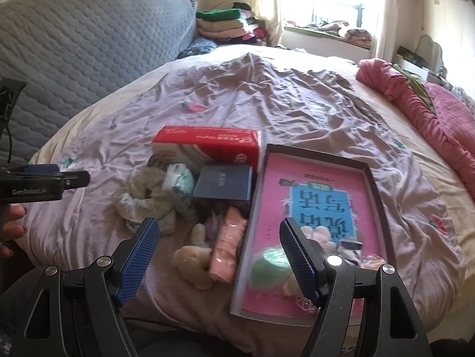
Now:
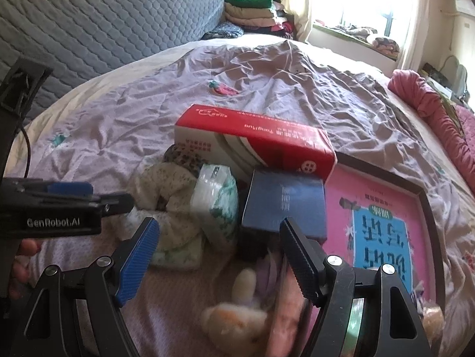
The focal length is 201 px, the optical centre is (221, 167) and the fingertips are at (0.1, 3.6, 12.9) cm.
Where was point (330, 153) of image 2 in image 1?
[255, 146]
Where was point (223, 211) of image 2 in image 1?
[180, 189]
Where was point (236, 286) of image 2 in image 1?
[193, 235]
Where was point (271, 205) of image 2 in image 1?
[212, 184]
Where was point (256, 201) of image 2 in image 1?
[203, 182]
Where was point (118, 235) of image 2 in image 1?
[121, 215]
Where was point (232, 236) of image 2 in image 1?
[192, 206]
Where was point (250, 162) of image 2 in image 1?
[201, 159]
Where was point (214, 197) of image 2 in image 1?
[174, 181]
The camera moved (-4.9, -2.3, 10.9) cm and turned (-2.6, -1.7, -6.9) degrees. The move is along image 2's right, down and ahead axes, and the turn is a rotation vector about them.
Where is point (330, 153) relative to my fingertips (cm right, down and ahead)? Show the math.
Match in image 1: (255, 146)
Lens distortion: too large to triangulate
Depth: about 18.9 cm
Right of the camera: about 11.4 cm
Down from the camera: about -1.4 cm
Offset = (right, down, depth) - fingertips = (11.4, -1.4, 18.9) - (0.1, 3.6, 12.9) = (11.3, -5.0, 6.0) cm
Between the fingers? no
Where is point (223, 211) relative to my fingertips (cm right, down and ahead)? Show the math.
Match in image 1: (180, 189)
Lens distortion: small
Without the rotation = (180, 189) rotated by (2.6, 1.7, 6.9) degrees = (185, 175)
Shift in x = 185 - 223 = -38 px
Pixels from centre = 185 - 221 = -36 px
Depth = (focal length * move right - pixels from centre * move ahead) / shift = (201 * (-4.9) - (-36) * 10.9) / (-38) = (-984.9 - (-392.4)) / (-38) = -592.5 / (-38) = 15.6 cm
Right of the camera = (x - centre x) * depth / focal length = (223 - 221) * 15.6 / 201 = 0.2 cm
Down from the camera = (y - centre y) * depth / focal length = (211 - 167) * 15.6 / 201 = 3.4 cm
Offset = (right, down, depth) - fingertips = (0.2, 3.4, 15.6) - (0.1, 3.6, 12.9) = (0.1, -0.2, 2.7) cm
Between the fingers? no
